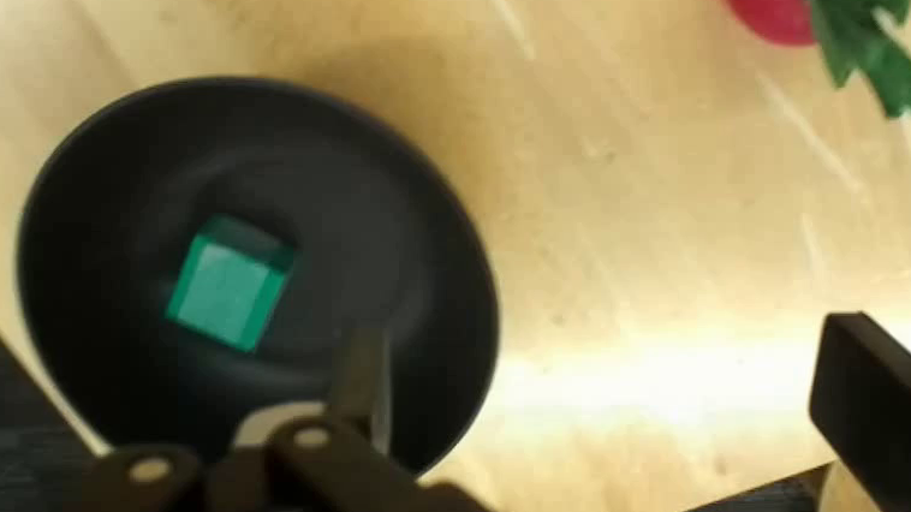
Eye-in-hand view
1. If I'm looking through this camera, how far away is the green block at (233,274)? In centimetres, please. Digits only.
34.6
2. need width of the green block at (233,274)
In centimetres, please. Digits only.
3.9
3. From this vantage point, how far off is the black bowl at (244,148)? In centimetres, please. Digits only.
34.4
